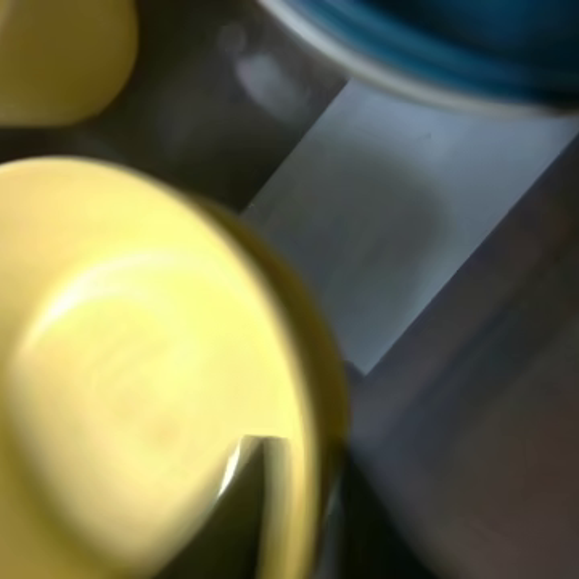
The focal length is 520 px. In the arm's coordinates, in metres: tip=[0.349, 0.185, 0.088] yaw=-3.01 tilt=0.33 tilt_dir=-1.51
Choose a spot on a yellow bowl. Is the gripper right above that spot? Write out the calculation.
Yellow bowl: pixel (79, 336)
Spot straight below the gripper: (291, 355)
Gap right in the picture: about -0.062 m
Gap up in the picture: about 0.014 m
Picture right, in the arm's axes = (cos(yaw), sin(yaw)) = (cos(-3.01), sin(-3.01)) = (-0.991, -0.131)
Picture up, in the arm's axes = (-sin(yaw), cos(yaw)) = (0.131, -0.991)
Move = gap right * picture right + gap up * picture up = -0.062 * (-0.991, -0.131) + 0.014 * (0.131, -0.991) = (0.063, -0.006) m
Goal = tip + move = (0.349, 0.185) + (0.063, -0.006) = (0.412, 0.179) m
Length of the move = sqrt(0.063^2 + (-0.006)^2) = 0.063 m
Lined up (within 0.02 m)? 0.063 >= 0.02, so no
